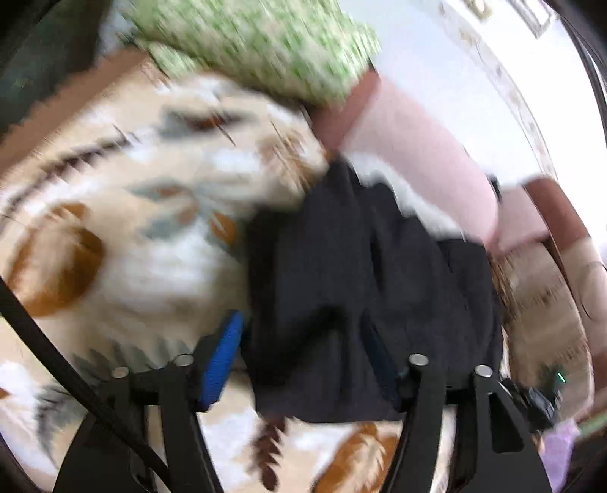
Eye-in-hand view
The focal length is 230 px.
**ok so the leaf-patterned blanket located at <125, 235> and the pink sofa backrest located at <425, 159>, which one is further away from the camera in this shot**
The pink sofa backrest

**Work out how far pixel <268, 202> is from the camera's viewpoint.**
11 inches

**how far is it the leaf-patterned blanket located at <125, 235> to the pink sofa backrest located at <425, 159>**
24 inches

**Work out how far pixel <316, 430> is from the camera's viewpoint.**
7 inches

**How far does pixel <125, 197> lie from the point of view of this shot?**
7 inches

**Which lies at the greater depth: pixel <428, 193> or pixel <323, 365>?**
Pixel <428, 193>

